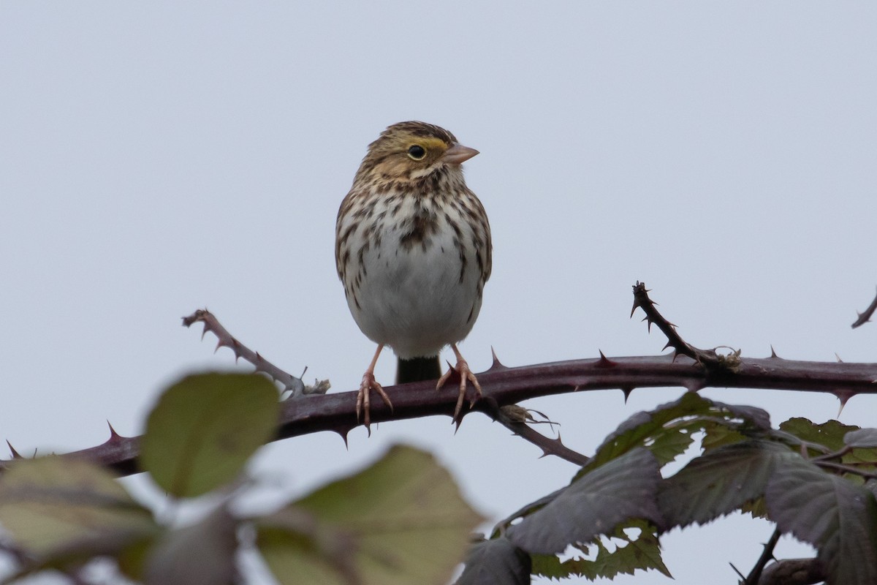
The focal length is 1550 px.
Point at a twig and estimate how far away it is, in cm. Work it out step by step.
Location: (251, 355)
Endpoints: (189, 316), (324, 393)
Size in the image = sqrt((324 - 189)^2 + (393 - 316)^2) = 155 px
True size ≈ 5.5 cm
Depth = focal length * true size / size in the image = 1550 * 5.5 / 155 = 55.0 cm
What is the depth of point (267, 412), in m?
0.314
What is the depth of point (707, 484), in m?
0.420
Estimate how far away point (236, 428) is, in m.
0.315
